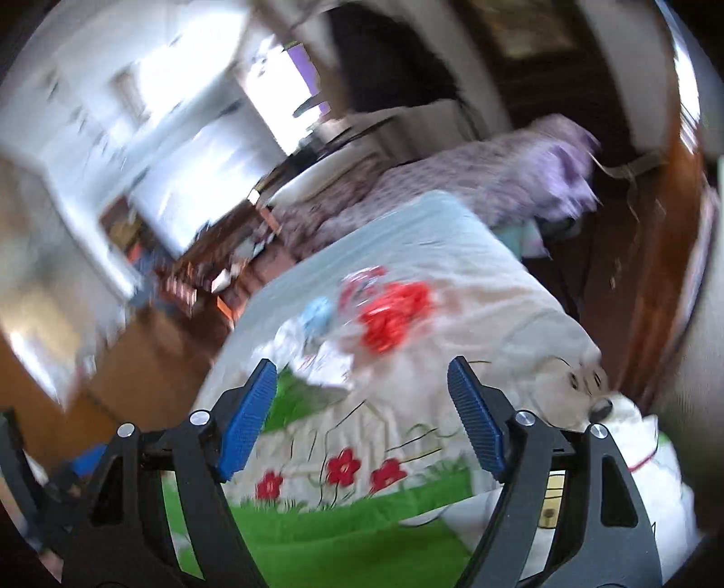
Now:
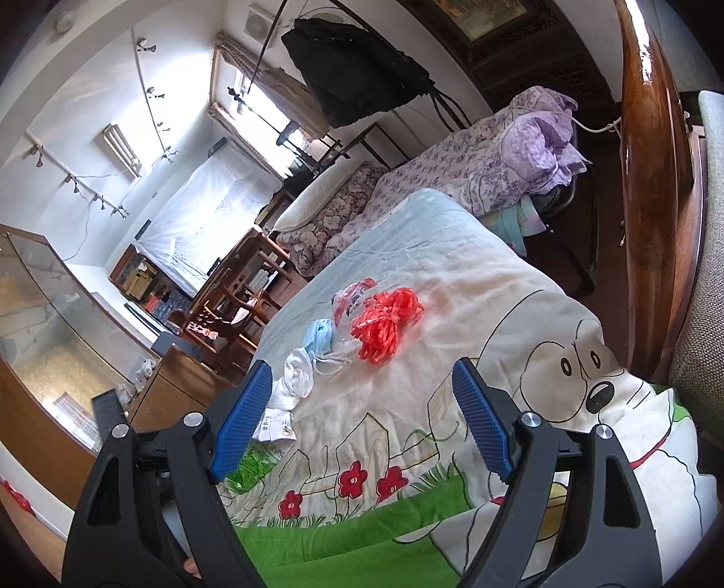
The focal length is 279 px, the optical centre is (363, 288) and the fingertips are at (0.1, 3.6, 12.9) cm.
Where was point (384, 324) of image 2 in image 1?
[394, 315]
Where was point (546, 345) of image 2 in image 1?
[553, 360]
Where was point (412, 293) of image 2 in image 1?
[426, 289]
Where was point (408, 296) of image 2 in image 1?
[422, 291]
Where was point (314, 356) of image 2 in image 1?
[308, 336]
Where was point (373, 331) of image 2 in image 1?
[383, 320]
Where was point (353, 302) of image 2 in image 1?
[361, 288]
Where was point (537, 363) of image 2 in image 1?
[546, 374]
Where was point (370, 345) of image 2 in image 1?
[375, 333]
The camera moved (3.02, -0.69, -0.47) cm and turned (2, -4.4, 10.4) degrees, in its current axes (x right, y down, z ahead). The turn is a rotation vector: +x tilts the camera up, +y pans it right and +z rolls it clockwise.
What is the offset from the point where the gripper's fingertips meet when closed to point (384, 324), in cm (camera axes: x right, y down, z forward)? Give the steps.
Same point in image 1: (394, 315)
Lens distortion: small
Corrected for the turn = (394, 315) rotated by (-2, 4.4, -10.4) degrees = (421, 317)
Disparity in x = 421 - 384 = 37 px
Pixels from centre = 421 - 363 = 58 px
Depth = (focal length * move right - pixels from centre * move ahead) / disparity = (279 * 3.02 - 58 * (-0.47)) / 37 = (842.58 - (-27.26)) / 37 = 869.84 / 37 = 23.5 cm
Right of the camera = (x - centre x) * depth / focal length = (384 - 363) * 23.5 / 279 = 1.8 cm
Down from the camera = (y - centre y) * depth / focal length = (324 - 288) * 23.5 / 279 = 3.0 cm
Offset = (right, down, depth) - fingertips = (1.8, 3.0, 23.5) - (0.1, 3.6, 12.9) = (1.7, -0.6, 10.6) cm
Between the fingers? no
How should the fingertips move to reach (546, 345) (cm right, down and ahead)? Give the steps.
Same point in image 1: (553, 360)
Lens distortion: too large to triangulate
Depth ~ 13.6 cm
Right of the camera ~ 10.7 cm
Down from the camera ~ 3.3 cm
Offset = (right, down, depth) - fingertips = (10.7, 3.3, 13.6) - (0.1, 3.6, 12.9) = (10.6, -0.3, 0.7) cm
Between the fingers? no
